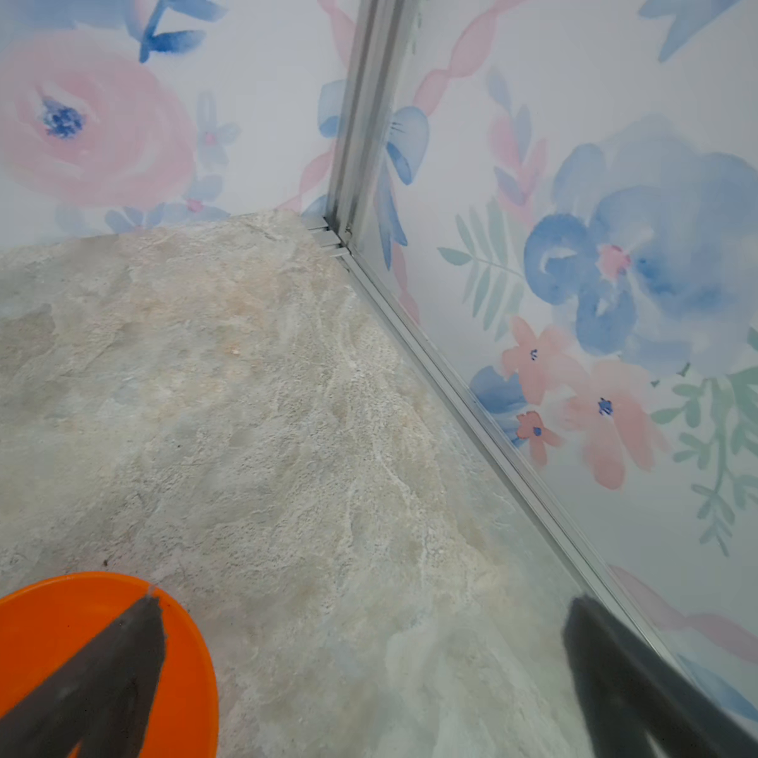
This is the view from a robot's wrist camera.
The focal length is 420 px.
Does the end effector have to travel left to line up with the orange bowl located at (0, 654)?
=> Yep
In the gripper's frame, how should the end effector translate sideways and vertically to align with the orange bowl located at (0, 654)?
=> Left by 0.149 meters / down by 0.079 meters
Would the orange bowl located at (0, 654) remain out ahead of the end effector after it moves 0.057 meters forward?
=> Nope
